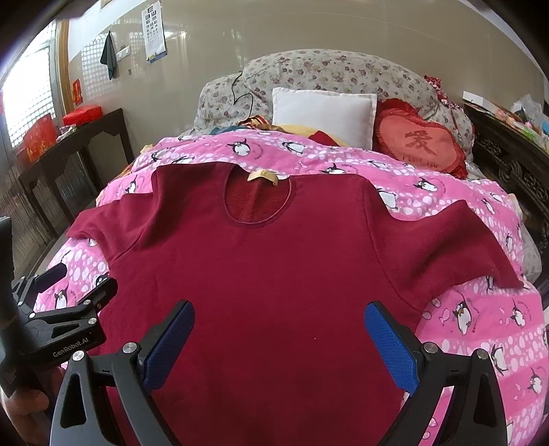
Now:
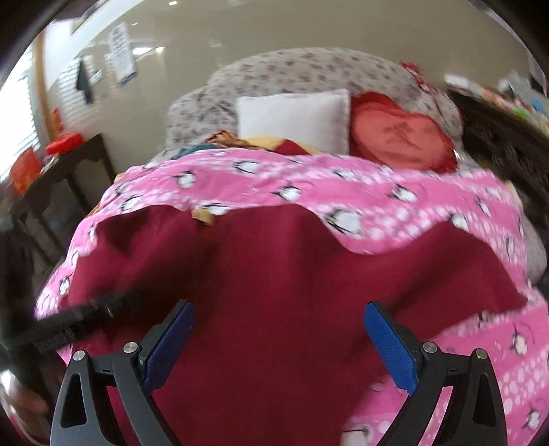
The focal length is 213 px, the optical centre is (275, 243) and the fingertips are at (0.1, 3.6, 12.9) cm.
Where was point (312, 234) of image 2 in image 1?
[368, 201]
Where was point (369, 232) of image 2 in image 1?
[403, 209]
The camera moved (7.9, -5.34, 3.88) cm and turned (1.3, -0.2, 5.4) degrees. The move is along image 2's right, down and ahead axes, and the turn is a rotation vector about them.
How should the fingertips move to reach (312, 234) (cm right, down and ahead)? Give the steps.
Same point in image 1: (368, 201)
Lens distortion: too large to triangulate
Depth ~ 19.5 cm
Right of the camera = (x - centre x) * depth / focal length = (312 - 275) * 19.5 / 213 = 3.4 cm
Down from the camera = (y - centre y) * depth / focal length = (234 - 243) * 19.5 / 213 = -0.8 cm
From the fingertips = (right, down, depth) - fingertips = (3.4, -0.8, 19.5) - (0.1, 3.6, 12.9) = (3.3, -4.4, 6.6) cm
Between the fingers? no
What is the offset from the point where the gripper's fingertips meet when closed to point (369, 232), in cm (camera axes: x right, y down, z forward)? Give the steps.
Same point in image 1: (403, 209)
Lens distortion: too large to triangulate
Depth ~ 25.4 cm
Right of the camera ~ 12.1 cm
Down from the camera ~ -1.4 cm
From the fingertips = (right, down, depth) - fingertips = (12.1, -1.4, 25.4) - (0.1, 3.6, 12.9) = (12.0, -5.0, 12.5) cm
Between the fingers? no
